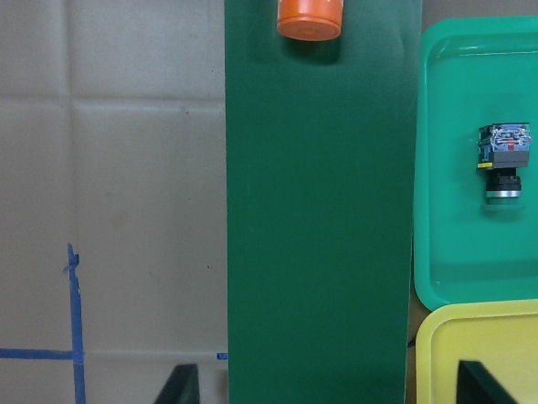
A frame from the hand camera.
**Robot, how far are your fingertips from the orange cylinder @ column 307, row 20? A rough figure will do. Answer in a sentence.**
The straight-line distance between the gripper tips and the orange cylinder @ column 307, row 20 is 9 inches.

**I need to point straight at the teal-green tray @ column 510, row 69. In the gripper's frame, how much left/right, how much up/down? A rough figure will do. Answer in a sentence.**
The alignment correction needed for the teal-green tray @ column 510, row 69 in the tool frame is 7 inches to the right and 7 inches up.

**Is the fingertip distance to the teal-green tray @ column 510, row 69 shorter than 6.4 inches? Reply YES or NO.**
NO

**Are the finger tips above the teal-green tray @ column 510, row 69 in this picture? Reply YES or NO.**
NO.

